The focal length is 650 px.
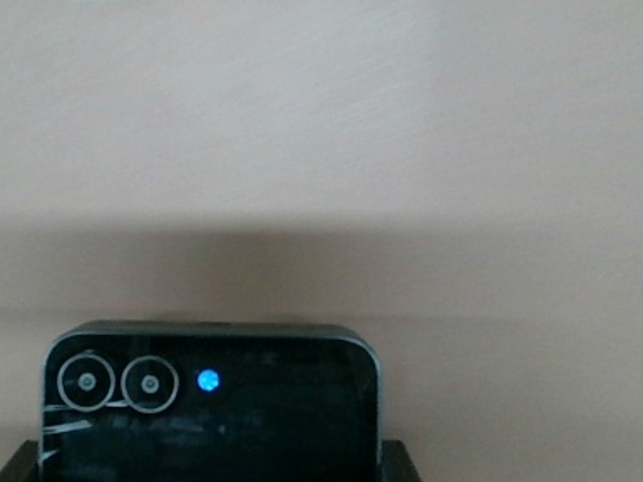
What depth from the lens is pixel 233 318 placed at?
18.8cm

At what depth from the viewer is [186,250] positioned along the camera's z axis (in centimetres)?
18.4

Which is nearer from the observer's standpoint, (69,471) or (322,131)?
(69,471)

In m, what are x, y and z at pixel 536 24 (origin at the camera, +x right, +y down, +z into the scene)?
(0.059, -0.060, 0.184)

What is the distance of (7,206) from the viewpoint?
17.8cm

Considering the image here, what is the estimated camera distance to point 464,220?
0.190 meters

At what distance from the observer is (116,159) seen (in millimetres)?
179

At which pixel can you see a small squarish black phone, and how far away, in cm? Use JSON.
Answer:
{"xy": [210, 472], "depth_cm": 13.2}

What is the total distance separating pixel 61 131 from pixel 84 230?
2.9 centimetres

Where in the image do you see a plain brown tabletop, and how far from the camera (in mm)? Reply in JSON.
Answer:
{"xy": [248, 46], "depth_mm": 178}

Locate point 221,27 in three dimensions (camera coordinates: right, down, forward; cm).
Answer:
(-2.8, -5.9, 17.7)

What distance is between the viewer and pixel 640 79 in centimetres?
18.9

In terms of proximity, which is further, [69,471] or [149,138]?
[149,138]

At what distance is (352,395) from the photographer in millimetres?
137

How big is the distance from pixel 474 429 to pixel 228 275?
8.6 centimetres

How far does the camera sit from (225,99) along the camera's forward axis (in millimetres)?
179

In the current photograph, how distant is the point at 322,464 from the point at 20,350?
102 millimetres

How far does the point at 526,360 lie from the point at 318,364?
0.086 meters
